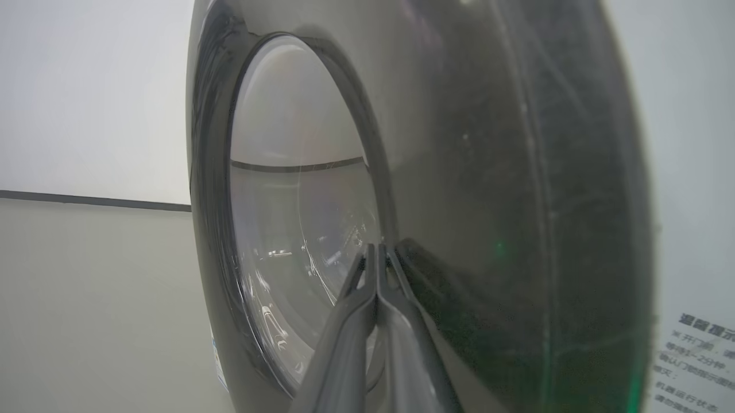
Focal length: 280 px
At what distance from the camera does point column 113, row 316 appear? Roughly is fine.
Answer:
0.69 metres
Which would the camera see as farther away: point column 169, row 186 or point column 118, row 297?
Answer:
point column 169, row 186
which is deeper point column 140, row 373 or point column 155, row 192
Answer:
point column 155, row 192
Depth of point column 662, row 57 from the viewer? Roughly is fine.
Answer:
0.09 metres
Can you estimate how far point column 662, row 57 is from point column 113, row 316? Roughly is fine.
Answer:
1.01 metres
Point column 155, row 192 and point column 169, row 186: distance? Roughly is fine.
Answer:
0.09 metres
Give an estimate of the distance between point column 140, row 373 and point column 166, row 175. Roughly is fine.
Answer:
1.07 metres
